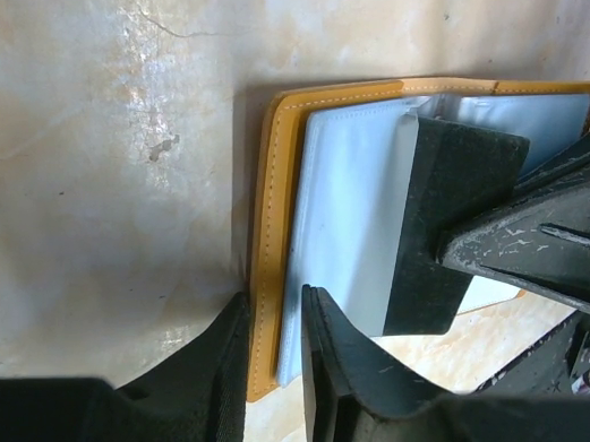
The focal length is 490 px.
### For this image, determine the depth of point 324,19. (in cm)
13.2

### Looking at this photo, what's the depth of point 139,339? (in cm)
13.1

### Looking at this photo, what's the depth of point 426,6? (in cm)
15.6

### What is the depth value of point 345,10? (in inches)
5.4

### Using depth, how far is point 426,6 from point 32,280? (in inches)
5.4

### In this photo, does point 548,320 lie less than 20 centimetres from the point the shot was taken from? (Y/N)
N.

